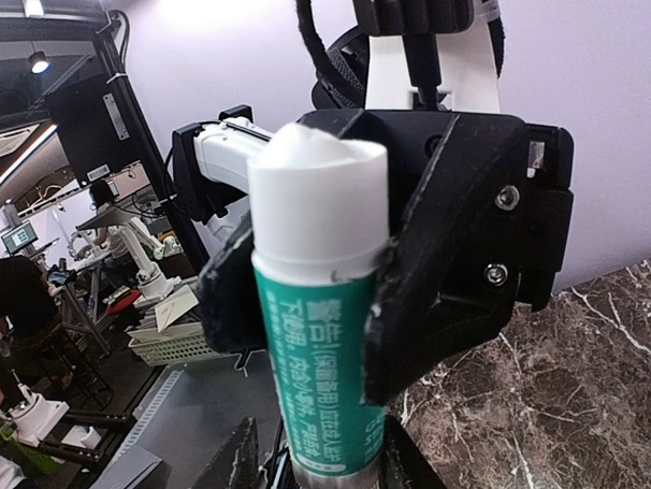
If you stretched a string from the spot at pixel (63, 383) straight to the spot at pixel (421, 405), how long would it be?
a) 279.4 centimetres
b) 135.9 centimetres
a) 279.4 centimetres
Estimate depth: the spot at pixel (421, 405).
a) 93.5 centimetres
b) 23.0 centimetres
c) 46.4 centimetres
c) 46.4 centimetres
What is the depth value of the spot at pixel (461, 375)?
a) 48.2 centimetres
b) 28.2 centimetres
a) 48.2 centimetres
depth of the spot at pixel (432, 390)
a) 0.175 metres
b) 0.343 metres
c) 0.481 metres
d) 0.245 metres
c) 0.481 metres
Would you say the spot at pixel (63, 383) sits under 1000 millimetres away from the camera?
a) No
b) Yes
a) No
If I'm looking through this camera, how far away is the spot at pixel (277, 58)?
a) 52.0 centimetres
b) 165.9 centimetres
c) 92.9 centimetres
a) 52.0 centimetres
